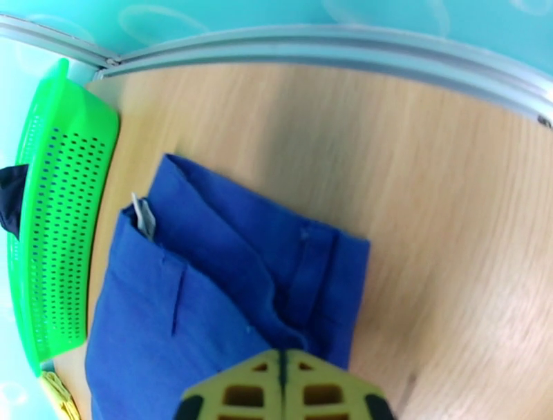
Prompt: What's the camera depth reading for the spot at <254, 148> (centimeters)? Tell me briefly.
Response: The spot at <254, 148> sits 16.5 centimetres from the camera.

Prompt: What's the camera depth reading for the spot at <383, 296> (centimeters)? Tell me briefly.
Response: The spot at <383, 296> sits 12.4 centimetres from the camera.

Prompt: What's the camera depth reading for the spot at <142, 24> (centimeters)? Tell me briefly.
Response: The spot at <142, 24> sits 26.9 centimetres from the camera.

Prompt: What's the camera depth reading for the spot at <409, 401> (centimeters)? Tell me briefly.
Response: The spot at <409, 401> sits 11.0 centimetres from the camera.

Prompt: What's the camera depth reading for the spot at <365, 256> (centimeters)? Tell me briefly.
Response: The spot at <365, 256> sits 12.7 centimetres from the camera.

